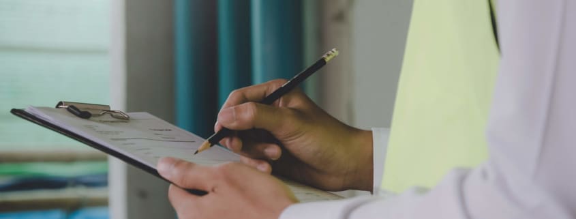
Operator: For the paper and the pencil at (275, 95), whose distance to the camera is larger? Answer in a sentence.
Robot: Between the paper and the pencil at (275, 95), the one lying at greater depth is the pencil.
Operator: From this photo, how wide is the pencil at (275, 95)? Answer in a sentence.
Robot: For the pencil at (275, 95), the width is 0.007 m.
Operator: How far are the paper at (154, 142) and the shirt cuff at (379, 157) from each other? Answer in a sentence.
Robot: The segment joining the paper at (154, 142) and the shirt cuff at (379, 157) has a length of 0.225 m.
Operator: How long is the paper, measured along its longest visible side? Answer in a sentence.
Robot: Judging from the image, the paper is about 0.266 m long.
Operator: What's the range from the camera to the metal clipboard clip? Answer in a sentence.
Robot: Seen from the camera, the metal clipboard clip lies at a depth of 0.763 m.
